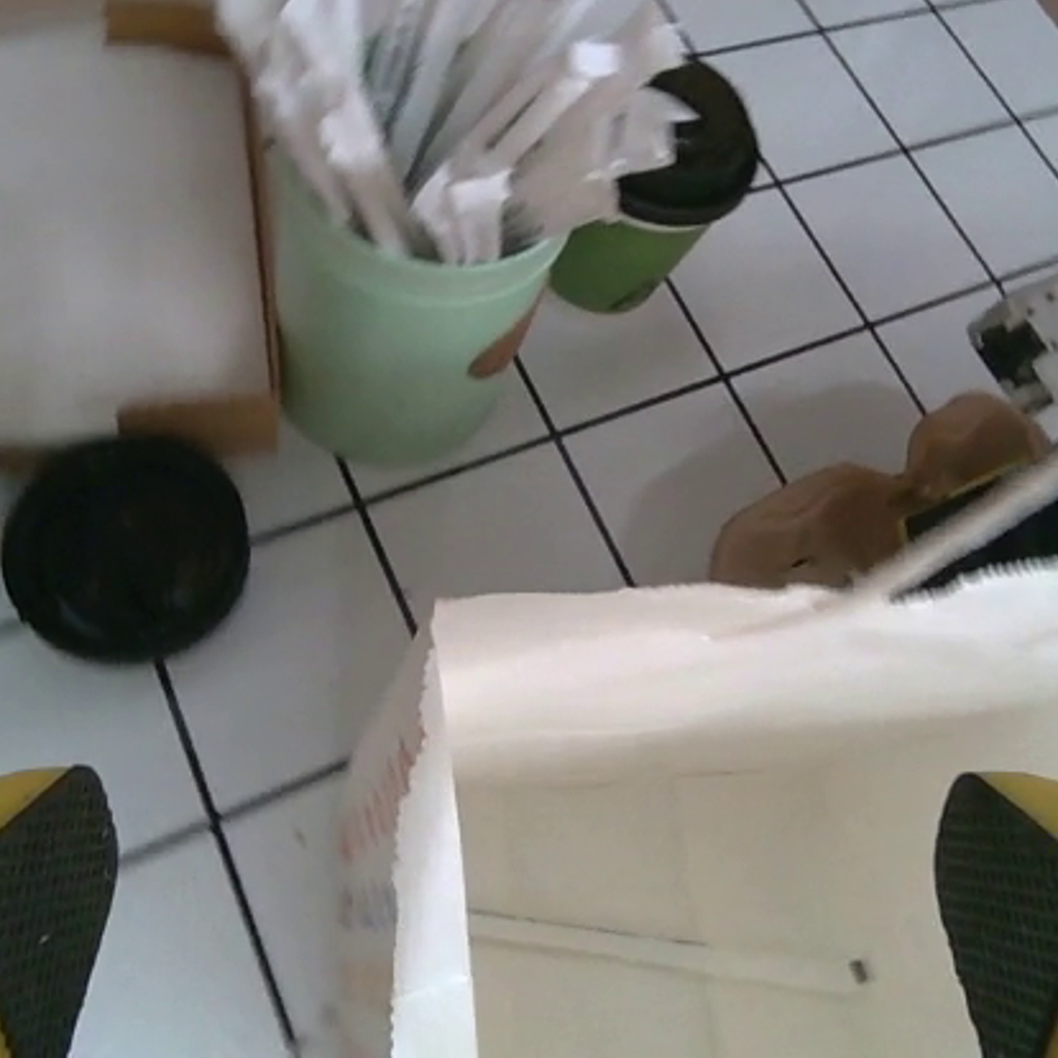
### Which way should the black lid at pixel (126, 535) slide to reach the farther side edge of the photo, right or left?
right

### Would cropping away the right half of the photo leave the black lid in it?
yes

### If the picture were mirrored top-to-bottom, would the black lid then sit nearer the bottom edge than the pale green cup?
no

